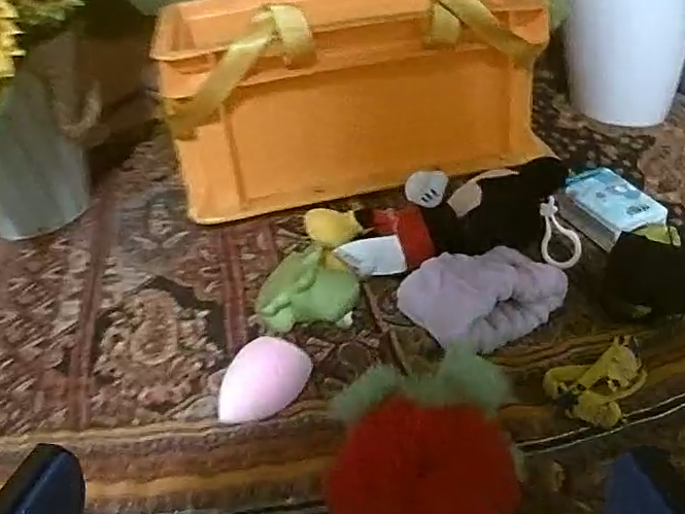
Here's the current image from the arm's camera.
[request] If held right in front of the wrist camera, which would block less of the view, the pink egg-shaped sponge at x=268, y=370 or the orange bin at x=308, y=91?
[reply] The pink egg-shaped sponge.
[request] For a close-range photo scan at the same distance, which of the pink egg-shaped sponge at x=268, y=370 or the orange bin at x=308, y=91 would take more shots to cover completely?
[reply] The orange bin.
